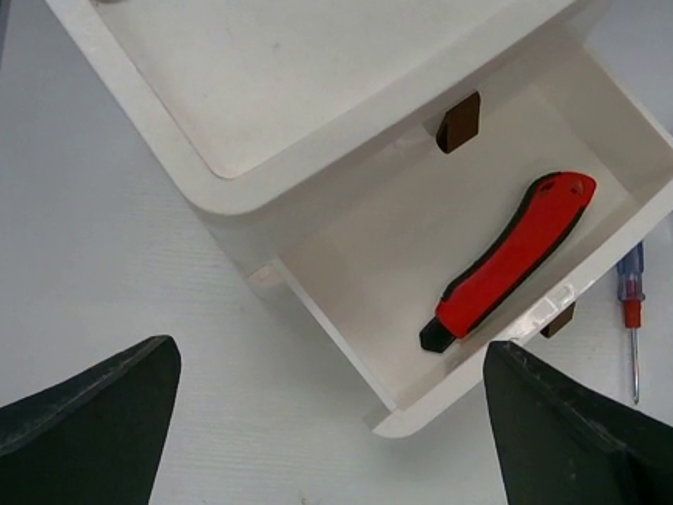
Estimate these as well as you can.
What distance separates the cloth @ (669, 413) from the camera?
Can't see any cloth
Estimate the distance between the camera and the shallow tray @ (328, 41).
Approx. 27.4 centimetres
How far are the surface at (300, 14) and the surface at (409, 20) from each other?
Approx. 4.9 centimetres
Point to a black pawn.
Black pawn not visible
